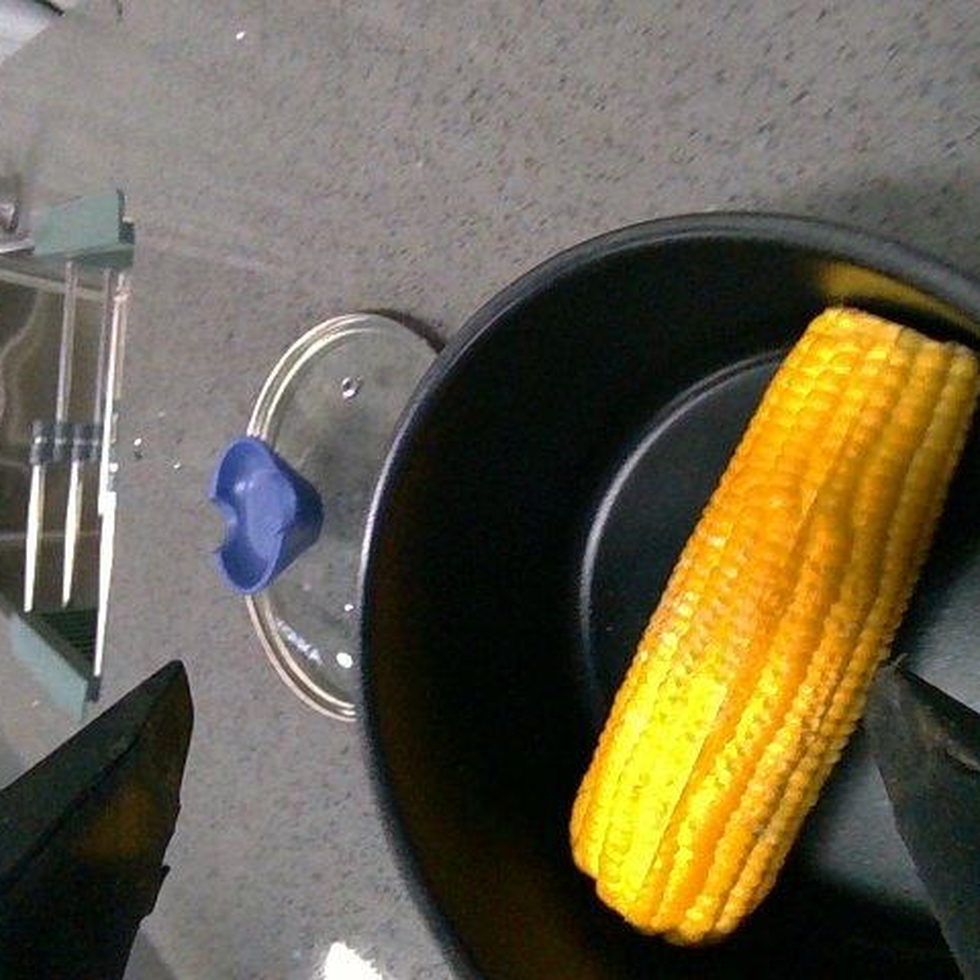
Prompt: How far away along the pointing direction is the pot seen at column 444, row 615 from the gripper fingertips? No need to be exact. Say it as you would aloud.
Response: four inches

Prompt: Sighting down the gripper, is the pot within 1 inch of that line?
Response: nope

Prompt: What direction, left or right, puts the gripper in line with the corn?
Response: right

